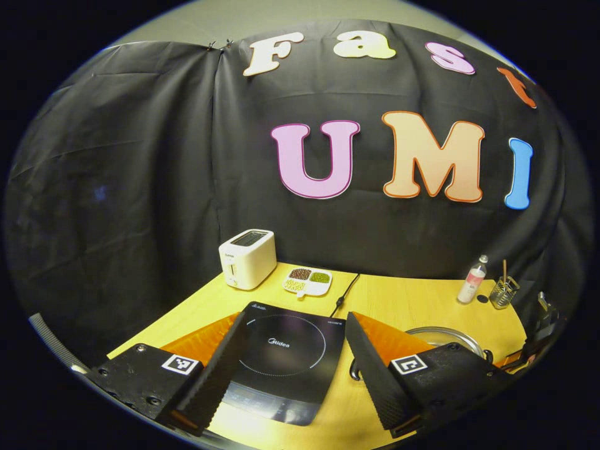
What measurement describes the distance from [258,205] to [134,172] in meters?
0.501

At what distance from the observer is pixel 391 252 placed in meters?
0.641

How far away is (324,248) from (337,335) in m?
0.390

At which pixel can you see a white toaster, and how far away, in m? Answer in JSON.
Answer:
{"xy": [247, 257], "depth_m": 0.572}

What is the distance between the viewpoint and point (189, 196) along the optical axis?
700mm

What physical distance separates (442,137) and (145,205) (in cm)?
101.9

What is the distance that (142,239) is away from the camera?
54.9cm

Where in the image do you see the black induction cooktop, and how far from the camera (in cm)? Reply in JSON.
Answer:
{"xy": [278, 350], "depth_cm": 32.8}

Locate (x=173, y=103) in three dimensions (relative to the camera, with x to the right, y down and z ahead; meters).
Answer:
(-0.503, -0.560, 0.534)

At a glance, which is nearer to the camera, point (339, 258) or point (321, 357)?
point (321, 357)

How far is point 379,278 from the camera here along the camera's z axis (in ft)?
2.172

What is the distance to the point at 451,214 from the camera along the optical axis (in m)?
0.526

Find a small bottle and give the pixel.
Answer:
(472,279)

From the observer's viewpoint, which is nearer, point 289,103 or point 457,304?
point 457,304

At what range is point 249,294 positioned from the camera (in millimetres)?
585

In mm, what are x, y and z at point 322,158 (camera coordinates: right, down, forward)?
(75, -247, 618)

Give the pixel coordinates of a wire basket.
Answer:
[505,292]

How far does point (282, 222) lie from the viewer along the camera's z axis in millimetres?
741

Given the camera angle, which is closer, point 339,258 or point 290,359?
point 290,359

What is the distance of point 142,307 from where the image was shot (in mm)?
535

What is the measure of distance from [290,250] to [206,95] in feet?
2.828
